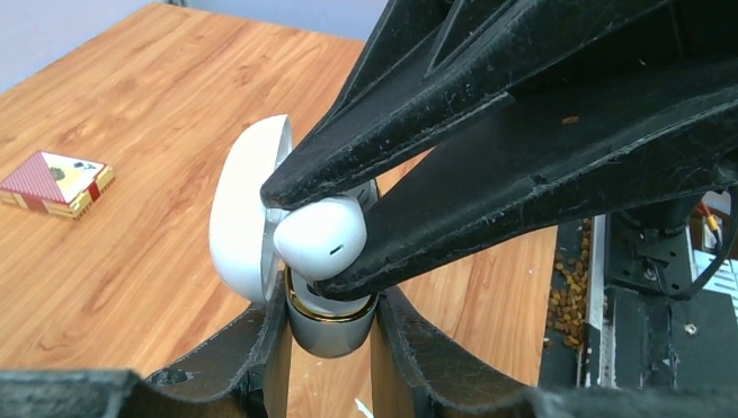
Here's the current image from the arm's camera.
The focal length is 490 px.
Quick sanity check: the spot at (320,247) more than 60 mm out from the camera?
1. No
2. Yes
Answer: 2
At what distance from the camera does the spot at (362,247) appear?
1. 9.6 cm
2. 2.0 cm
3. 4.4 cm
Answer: 1
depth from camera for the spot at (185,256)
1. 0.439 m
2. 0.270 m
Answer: 1
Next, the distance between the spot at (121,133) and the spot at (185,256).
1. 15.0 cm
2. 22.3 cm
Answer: 2
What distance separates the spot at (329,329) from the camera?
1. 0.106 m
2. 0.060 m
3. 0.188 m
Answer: 1
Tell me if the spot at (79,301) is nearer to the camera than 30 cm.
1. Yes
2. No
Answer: 2
